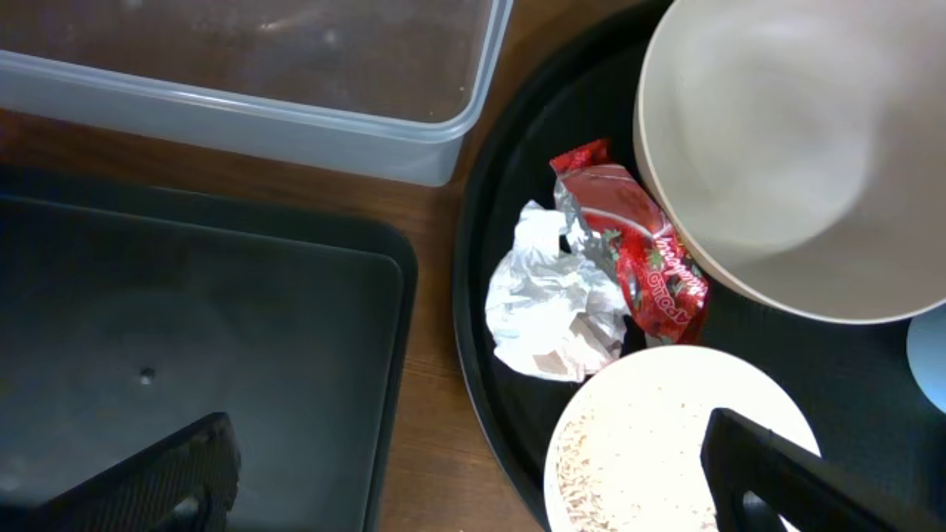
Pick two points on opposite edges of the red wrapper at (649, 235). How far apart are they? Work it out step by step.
Physical size ≈ 3.4 cm
Opposite edges: (611, 256), (671, 224)
Size in the image = √((671 − 611)² + (256 − 224)²) = 68 px
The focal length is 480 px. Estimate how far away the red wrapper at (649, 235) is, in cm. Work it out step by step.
Depth = focal length × physical size ÷ size in the image = 480 × 3.4 ÷ 68 = 24.0 cm
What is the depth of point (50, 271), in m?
0.255
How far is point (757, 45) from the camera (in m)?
0.295
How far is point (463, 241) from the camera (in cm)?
26.0
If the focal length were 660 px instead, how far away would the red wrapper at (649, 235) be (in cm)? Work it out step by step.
Depth = focal length × physical size ÷ size in the image = 660 × 3.4 ÷ 68 = 33.0 cm
